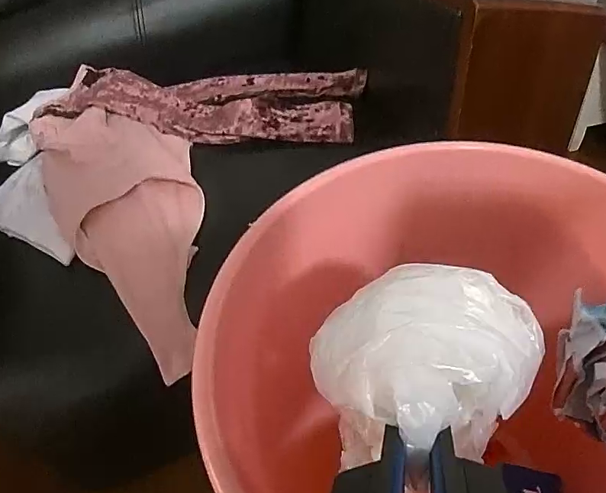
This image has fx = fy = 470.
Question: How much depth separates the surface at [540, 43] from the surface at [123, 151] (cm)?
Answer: 10.4 cm

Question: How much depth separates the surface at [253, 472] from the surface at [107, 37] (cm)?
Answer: 50.4 cm

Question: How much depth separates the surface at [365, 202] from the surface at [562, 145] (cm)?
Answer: 26.8 cm

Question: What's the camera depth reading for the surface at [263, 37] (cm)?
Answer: 72.9 cm

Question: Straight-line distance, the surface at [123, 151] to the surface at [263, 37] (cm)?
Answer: 36.3 cm

